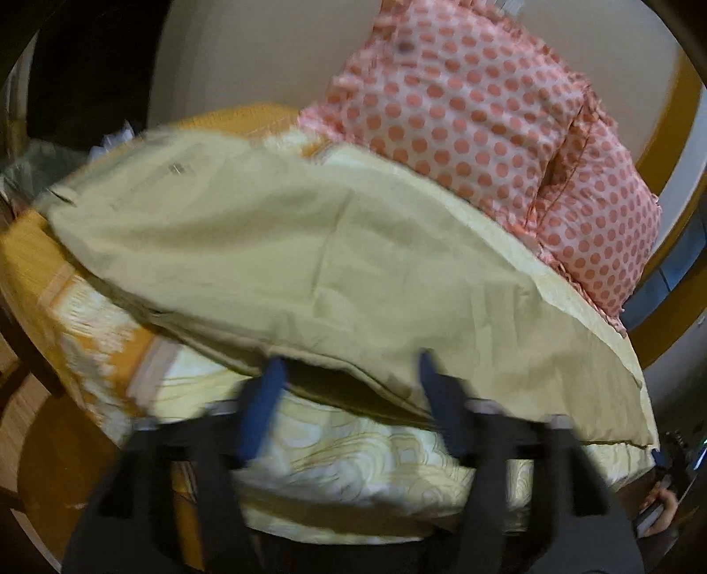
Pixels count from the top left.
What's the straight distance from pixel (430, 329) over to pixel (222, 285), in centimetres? About 14.3 cm
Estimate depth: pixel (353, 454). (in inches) About 4.6 in
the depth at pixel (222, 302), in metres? About 0.119 m
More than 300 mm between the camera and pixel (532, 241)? Yes
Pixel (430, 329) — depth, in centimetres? About 19.2 cm
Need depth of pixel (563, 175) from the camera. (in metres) About 0.451 m
